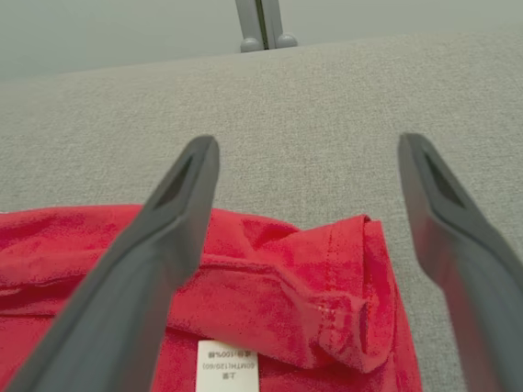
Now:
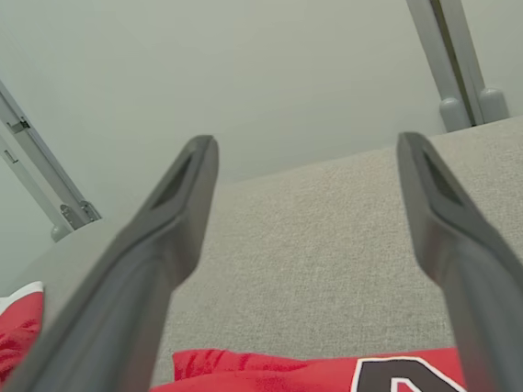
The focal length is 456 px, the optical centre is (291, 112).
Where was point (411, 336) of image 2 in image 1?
[147, 189]
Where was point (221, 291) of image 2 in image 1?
out of view
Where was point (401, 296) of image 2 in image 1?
[147, 161]
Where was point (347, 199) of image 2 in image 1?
[120, 91]
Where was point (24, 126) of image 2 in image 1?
out of view
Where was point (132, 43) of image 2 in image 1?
out of view
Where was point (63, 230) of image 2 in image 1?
out of view
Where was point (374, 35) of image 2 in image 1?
out of view
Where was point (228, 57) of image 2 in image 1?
out of view
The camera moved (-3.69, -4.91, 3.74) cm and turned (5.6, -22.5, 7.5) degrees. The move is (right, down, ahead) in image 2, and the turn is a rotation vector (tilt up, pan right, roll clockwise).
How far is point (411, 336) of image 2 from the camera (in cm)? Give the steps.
In image 1: (147, 189)
Lens distortion: small
Corrected for the turn = (147, 189) rotated by (-5.6, 22.5, -7.5) degrees = (343, 238)
Parallax in y = 238 − 336 = -98 px
Pixels from centre = 238 − 112 = 126 px
Depth = (focal length × move down − pixels from centre × move ahead) / parallax = (456 × (-4.91) − 126 × 3.74) / (-98) = (-2238.96 − 471.24) / (-98) = -2710.2 / (-98) = 27.7 cm
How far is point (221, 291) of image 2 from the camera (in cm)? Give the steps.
In image 1: out of view, so can't triangulate
Depth ≈ 38.6 cm
